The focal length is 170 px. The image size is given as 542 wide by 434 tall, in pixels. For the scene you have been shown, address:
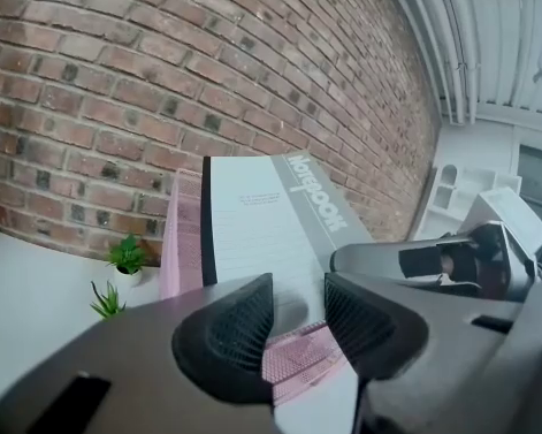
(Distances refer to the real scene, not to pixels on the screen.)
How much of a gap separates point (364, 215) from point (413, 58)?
1253mm

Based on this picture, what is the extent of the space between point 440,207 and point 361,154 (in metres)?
1.62

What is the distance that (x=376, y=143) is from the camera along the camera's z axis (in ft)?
2.46

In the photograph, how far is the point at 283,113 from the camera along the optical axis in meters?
0.45

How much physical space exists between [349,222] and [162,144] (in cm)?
40.4

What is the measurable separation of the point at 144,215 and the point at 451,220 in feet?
8.32

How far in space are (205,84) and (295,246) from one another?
1.363 ft

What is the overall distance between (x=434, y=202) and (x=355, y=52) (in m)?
1.93

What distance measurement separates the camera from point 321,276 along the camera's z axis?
0.12 meters

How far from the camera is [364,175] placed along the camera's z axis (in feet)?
2.58

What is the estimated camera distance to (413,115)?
901 millimetres

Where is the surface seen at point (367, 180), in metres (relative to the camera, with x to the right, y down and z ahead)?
(0.515, -0.188, 0.822)

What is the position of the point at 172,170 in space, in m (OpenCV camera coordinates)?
(-0.233, -0.101, 0.375)

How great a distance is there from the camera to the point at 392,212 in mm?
1219

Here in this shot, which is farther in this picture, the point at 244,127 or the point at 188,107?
the point at 244,127

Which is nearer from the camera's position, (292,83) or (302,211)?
(302,211)

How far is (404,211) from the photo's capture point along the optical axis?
4.677 ft

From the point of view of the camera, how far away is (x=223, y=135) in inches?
15.73

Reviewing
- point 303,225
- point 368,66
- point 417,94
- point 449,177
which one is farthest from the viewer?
point 449,177

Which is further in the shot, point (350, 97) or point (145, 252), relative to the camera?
point (350, 97)

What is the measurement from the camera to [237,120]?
39.9 cm

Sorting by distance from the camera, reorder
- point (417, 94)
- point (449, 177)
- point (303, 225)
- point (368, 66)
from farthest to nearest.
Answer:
point (449, 177), point (417, 94), point (368, 66), point (303, 225)

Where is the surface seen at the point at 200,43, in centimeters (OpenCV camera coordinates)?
(-17.7, -38.5, 27.1)
